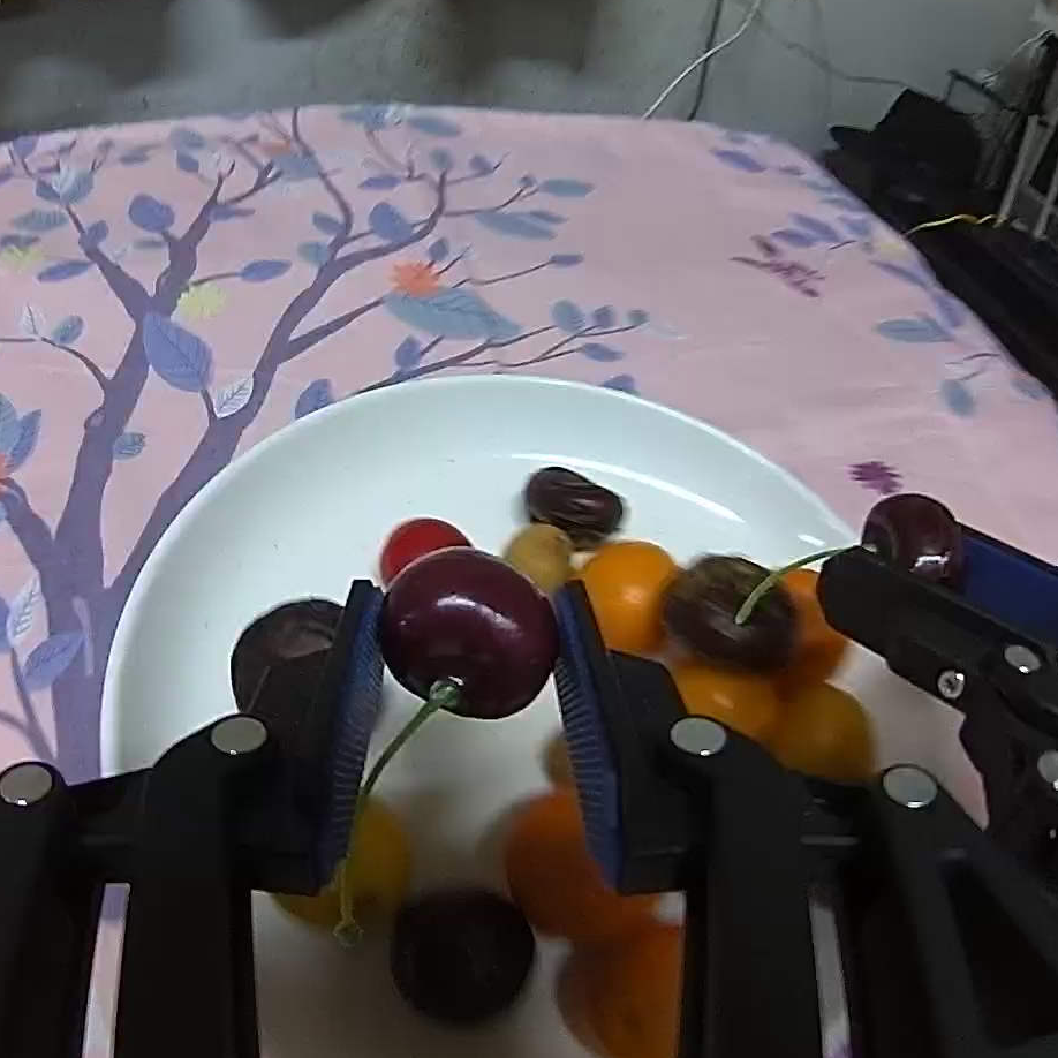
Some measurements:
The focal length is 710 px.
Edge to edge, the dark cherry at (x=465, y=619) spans 3 cm.
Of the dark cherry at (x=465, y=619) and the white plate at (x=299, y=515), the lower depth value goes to the dark cherry.
